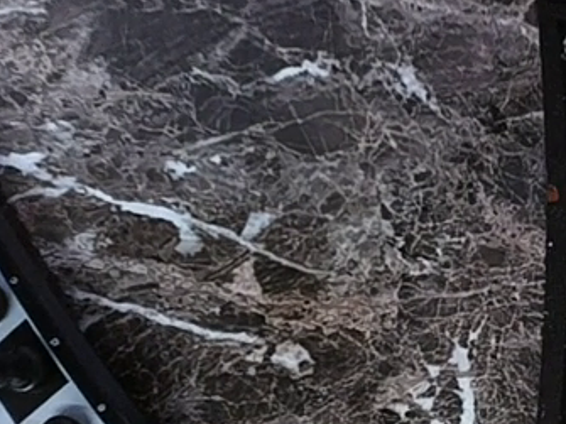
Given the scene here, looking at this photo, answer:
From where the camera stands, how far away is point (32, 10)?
270 millimetres

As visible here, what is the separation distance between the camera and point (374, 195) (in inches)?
9.38

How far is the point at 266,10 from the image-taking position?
26.1 centimetres

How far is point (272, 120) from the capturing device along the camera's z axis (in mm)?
248

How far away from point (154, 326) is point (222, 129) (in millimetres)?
88

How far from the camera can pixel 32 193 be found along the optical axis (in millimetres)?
247

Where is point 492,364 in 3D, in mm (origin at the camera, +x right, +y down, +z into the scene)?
(84, 62, 219)

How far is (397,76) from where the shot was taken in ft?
0.82

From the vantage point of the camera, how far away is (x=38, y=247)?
241 mm

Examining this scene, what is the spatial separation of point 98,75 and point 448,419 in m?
0.22

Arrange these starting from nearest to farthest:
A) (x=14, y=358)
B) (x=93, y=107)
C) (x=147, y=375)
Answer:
1. (x=14, y=358)
2. (x=147, y=375)
3. (x=93, y=107)

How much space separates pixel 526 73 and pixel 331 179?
105mm

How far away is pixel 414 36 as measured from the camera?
0.25 m

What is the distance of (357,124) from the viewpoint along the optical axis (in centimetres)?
24.6

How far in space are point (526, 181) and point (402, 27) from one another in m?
0.09

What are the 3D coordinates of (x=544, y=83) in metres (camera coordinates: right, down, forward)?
(0.124, -0.061, 0.251)

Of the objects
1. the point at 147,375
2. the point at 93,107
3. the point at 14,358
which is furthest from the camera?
the point at 93,107

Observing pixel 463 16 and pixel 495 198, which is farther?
pixel 463 16

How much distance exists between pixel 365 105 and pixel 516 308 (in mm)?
108

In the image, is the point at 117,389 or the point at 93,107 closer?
the point at 117,389

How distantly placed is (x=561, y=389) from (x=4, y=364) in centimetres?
23.0

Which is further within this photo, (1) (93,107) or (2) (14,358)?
(1) (93,107)

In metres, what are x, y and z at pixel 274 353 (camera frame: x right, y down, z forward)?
(-0.004, 0.056, 0.226)
